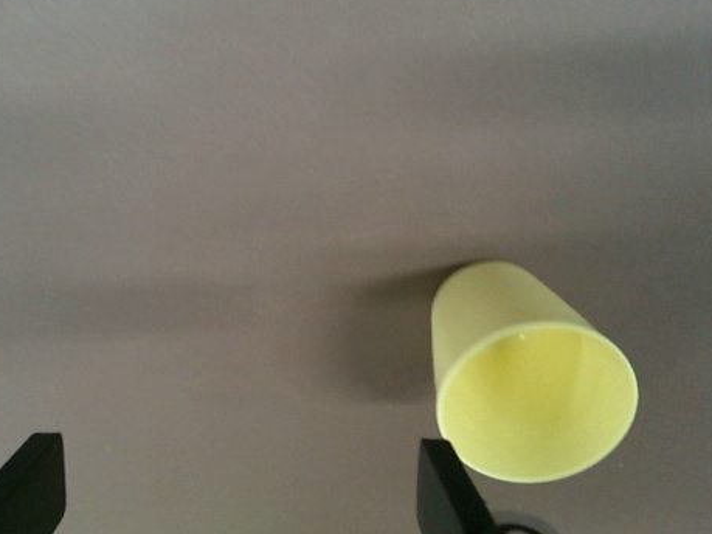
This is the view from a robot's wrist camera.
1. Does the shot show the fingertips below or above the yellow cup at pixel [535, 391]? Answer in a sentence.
The fingertips appear below the yellow cup at pixel [535, 391] in the shot.
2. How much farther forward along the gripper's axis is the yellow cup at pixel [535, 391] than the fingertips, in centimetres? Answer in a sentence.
Depth-wise, along the approach, the yellow cup at pixel [535, 391] lies in front of the fingers by 11.6 centimetres.
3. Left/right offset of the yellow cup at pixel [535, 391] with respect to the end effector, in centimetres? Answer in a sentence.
For the fingers to line up with the yellow cup at pixel [535, 391], the hand should shift 13.0 centimetres right.
